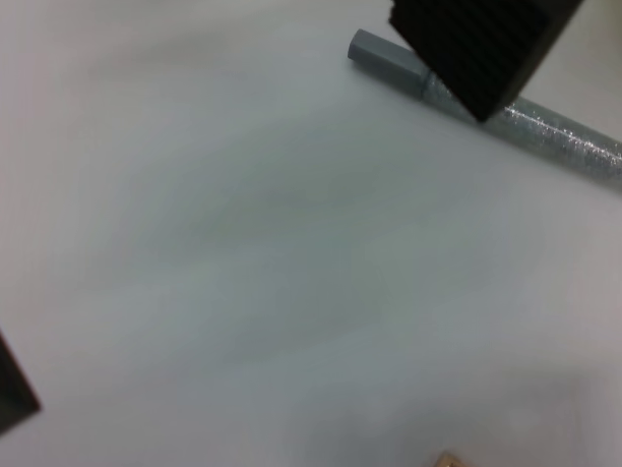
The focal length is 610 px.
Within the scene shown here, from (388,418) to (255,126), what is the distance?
0.379 feet

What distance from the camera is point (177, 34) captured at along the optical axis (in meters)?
0.25

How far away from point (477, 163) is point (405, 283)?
0.05 metres

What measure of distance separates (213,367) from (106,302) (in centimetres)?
4.5

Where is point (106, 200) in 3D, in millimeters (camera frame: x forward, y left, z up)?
(228, 75, 12)

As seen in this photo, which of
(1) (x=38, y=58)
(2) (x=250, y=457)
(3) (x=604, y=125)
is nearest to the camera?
(2) (x=250, y=457)

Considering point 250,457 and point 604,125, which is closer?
point 250,457

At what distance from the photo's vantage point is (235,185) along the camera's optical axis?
0.742ft

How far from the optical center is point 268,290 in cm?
21.2

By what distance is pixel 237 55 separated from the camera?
0.24 meters

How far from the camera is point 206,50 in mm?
246

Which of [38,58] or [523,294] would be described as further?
[38,58]

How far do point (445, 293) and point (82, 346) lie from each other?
4.90 inches

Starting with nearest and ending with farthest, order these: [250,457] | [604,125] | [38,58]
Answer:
[250,457] → [604,125] → [38,58]

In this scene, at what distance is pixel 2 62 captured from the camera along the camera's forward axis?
0.827ft

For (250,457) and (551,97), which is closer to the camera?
(250,457)

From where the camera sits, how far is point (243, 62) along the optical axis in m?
0.24

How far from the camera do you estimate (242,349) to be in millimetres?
207

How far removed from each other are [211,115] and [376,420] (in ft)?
0.41

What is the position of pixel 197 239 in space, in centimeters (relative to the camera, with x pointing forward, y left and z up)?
(22.1, 4.1, -0.2)

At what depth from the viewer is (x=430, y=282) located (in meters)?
0.21

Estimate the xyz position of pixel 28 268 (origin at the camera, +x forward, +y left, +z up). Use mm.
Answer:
(222, 101, -12)

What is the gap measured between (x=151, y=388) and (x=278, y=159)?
9.2 cm
